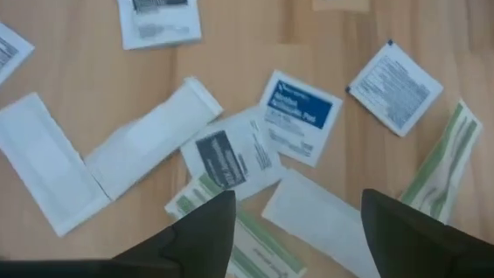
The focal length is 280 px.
Prompt: What vertical correction in the tool frame aligns the tool tip with the greenish strip at (253, 228)? Answer in a sentence.
Response: Go 50 mm down.

Prompt: right shift needed to reach the plain white packet at (40, 152)?
Response: Nope.

Prompt: Report the depth value at the greenish strip at (253, 228). Tell me briefly.
Response: Around 175 mm.

Prompt: For alignment with the greenish strip at (253, 228), what lateral step should the arm take? Tell me briefly.
Response: Probably 23 mm left.

Prompt: Tell me the distance from the viewpoint to the plain white packet at (40, 152). Tell me briefly.
Response: Around 177 mm.

